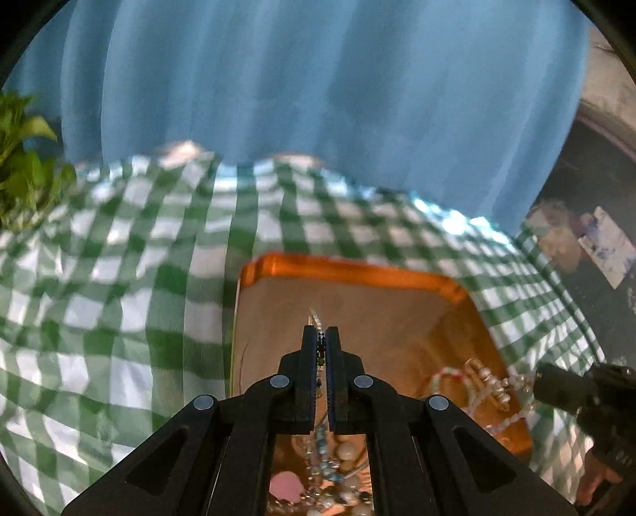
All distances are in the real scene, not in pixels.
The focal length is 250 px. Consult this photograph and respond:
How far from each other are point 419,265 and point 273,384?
0.851 feet

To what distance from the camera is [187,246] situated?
197 mm

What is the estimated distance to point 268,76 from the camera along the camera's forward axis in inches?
9.66

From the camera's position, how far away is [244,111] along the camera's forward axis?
26.8 centimetres

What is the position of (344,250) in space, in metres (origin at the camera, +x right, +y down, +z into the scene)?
(0.029, -0.020, 0.268)

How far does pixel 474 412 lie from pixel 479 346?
81mm

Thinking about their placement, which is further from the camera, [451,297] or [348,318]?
[451,297]

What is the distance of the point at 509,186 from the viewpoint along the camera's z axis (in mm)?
388

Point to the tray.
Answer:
(358, 310)

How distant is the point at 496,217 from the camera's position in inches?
17.74

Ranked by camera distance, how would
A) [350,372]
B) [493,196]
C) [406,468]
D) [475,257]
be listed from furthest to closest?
[493,196] > [475,257] > [350,372] > [406,468]

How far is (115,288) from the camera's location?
5.95 inches

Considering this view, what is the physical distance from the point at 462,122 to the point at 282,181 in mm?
304

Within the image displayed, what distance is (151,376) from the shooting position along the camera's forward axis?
0.114 m

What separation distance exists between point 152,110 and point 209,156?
12.8cm

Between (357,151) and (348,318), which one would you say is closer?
(348,318)

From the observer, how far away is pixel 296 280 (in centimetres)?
22.1

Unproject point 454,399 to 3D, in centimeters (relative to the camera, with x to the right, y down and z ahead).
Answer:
(11.7, 11.3, 16.4)
